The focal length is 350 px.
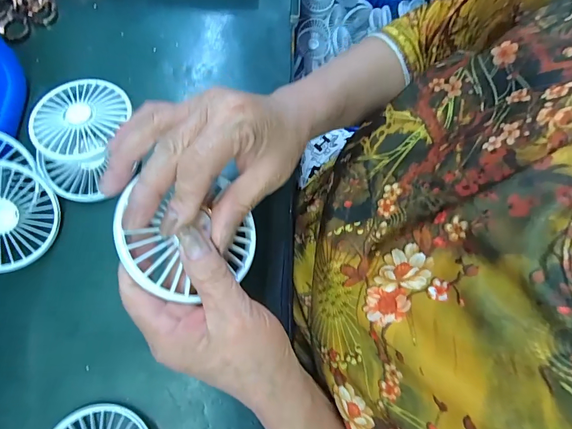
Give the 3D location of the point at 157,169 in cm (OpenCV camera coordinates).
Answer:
(-7.0, -2.4, 18.2)

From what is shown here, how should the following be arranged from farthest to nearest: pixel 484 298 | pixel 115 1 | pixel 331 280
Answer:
pixel 115 1
pixel 331 280
pixel 484 298

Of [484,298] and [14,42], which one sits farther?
[14,42]

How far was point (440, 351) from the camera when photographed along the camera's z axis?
178 mm

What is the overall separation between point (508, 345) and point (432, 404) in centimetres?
4.9

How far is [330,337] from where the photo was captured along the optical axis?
0.236m

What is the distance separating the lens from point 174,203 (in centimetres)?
18.8

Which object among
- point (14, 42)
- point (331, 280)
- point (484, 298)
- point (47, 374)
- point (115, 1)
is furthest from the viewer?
point (115, 1)

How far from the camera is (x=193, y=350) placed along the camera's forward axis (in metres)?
0.180

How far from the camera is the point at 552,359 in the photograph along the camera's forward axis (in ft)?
0.469

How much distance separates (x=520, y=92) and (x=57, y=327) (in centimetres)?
36.1

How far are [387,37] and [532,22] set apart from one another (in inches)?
5.75

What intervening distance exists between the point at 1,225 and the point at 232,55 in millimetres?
259

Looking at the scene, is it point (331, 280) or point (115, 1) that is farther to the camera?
point (115, 1)

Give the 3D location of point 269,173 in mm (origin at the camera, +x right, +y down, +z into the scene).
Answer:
(-11, -25, 216)

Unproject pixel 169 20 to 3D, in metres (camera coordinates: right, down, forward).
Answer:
(-0.120, -0.197, 0.346)

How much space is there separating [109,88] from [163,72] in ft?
0.178

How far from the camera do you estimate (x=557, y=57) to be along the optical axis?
0.181 m

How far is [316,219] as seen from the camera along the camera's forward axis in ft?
1.144

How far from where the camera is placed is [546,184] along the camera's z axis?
0.529 ft

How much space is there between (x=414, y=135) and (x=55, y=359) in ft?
1.056

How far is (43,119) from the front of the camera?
11.17 inches
